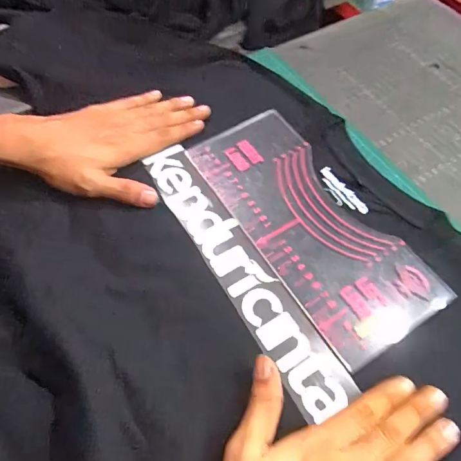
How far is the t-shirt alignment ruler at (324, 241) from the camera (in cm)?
36.1
